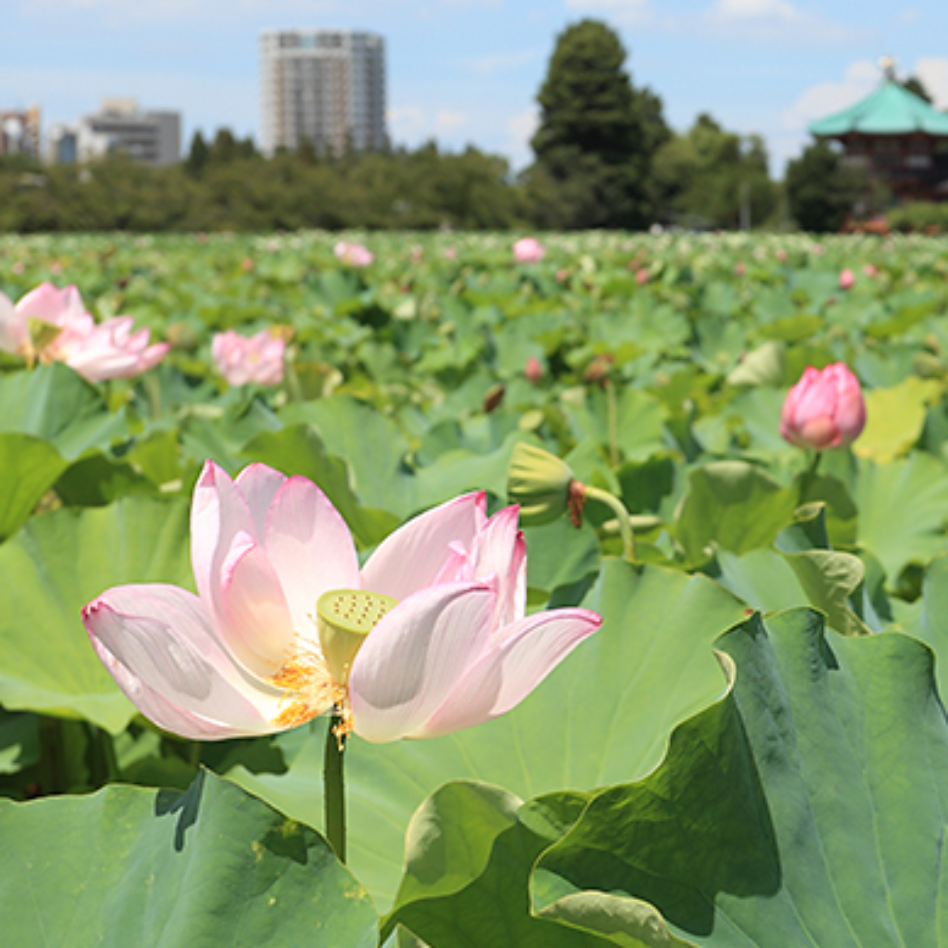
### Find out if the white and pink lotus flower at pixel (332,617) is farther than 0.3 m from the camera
yep

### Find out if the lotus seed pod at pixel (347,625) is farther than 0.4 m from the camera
yep

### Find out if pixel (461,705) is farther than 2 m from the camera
nope

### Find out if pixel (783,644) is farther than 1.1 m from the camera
nope

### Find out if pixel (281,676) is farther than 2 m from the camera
nope

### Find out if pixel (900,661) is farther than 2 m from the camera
nope

